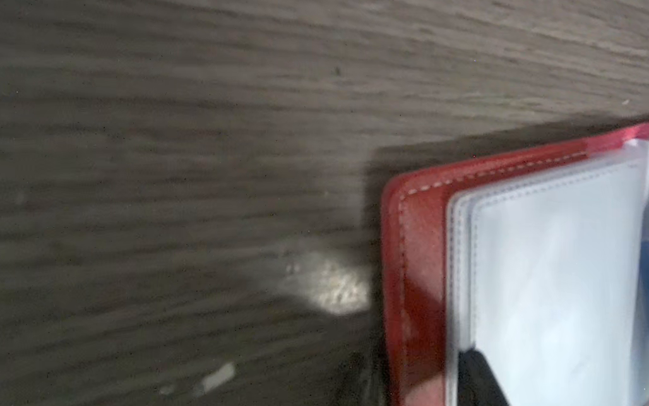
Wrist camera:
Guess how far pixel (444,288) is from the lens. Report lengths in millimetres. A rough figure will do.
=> 92 millimeters
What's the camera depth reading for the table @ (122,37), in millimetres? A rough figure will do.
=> 65 millimeters
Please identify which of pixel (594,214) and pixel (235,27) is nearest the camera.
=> pixel (235,27)
